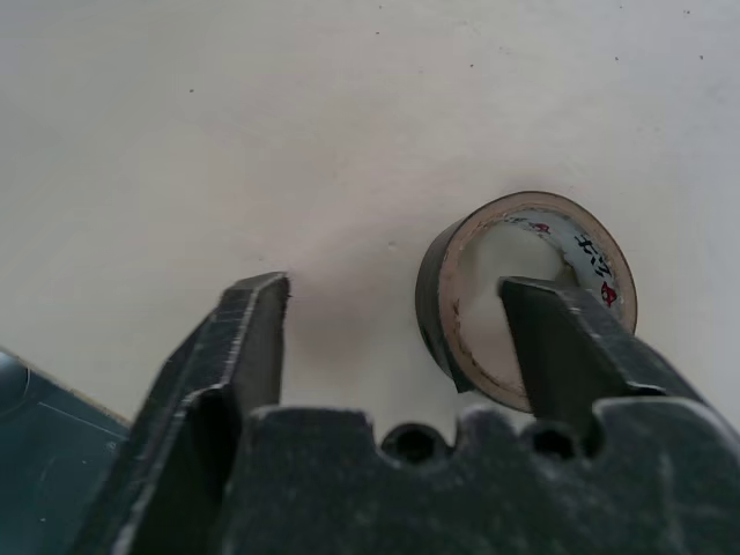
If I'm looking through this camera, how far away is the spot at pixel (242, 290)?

0.092 m

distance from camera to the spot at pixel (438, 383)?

0.112 m

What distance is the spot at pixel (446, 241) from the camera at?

0.107 m

